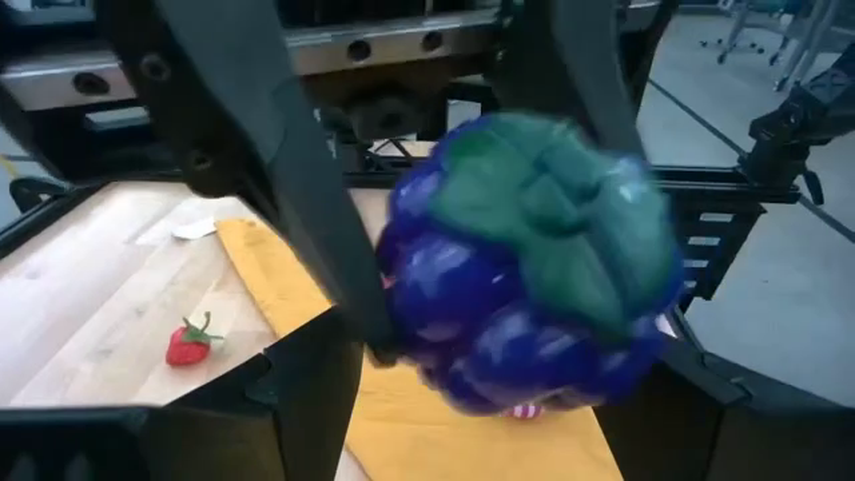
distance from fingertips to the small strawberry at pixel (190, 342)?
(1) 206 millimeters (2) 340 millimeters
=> 2
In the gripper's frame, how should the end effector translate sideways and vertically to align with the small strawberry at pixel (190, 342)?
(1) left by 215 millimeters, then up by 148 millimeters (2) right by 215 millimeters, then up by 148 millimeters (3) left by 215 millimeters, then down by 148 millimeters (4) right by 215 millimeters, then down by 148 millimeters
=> 3
